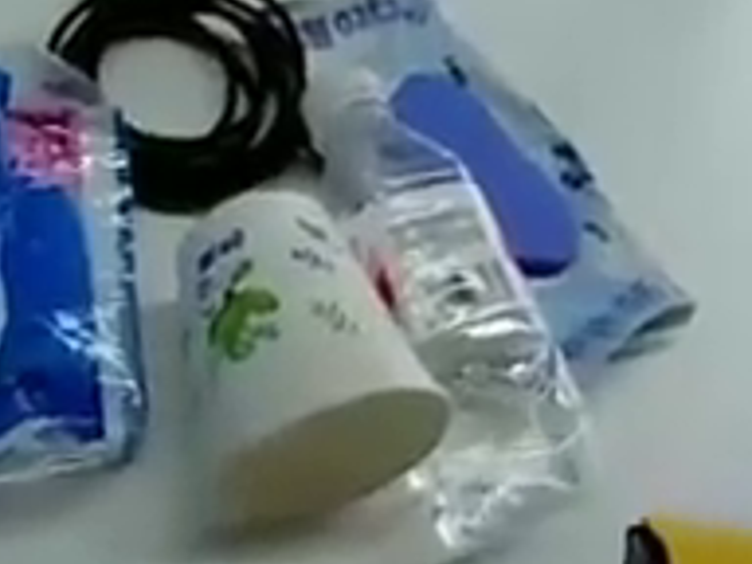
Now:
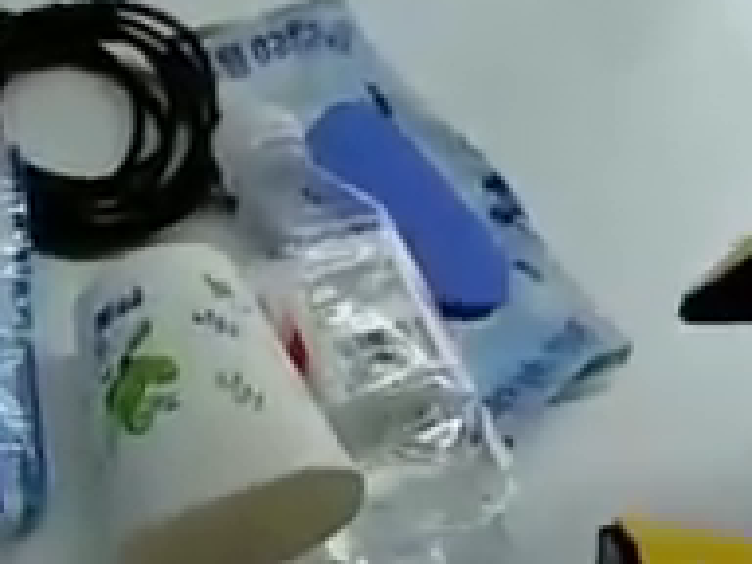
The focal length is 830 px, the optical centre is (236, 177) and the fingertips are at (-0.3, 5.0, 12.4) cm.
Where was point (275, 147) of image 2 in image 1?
[361, 107]
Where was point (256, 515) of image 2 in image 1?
[346, 442]
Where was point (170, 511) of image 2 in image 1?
[266, 433]
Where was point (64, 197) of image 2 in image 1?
[163, 156]
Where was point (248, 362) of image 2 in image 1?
[342, 294]
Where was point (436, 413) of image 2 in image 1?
[512, 354]
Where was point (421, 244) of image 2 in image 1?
[497, 200]
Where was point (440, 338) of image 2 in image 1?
[516, 282]
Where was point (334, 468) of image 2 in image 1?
[423, 389]
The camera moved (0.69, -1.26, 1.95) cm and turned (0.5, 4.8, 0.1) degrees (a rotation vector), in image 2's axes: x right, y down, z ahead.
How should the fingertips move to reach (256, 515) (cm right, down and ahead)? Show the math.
Match in image 1: (346, 442)
Lens distortion: too large to triangulate
Depth ≈ 18.7 cm
Right of the camera ≈ 0.5 cm
Down from the camera ≈ 8.1 cm
From the fingertips = (right, down, depth) - fingertips = (0.5, 8.1, 18.7) - (-0.3, 5.0, 12.4) = (0.8, 3.1, 6.3) cm
Between the fingers? no
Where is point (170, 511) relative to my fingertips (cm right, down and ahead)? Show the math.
Match in image 1: (266, 433)
Lens distortion: too large to triangulate
Depth ≈ 17.7 cm
Right of the camera ≈ -1.5 cm
Down from the camera ≈ 7.6 cm
From the fingertips = (right, down, depth) - fingertips = (-1.5, 7.6, 17.7) - (-0.3, 5.0, 12.4) = (-1.2, 2.6, 5.3) cm
Between the fingers? no
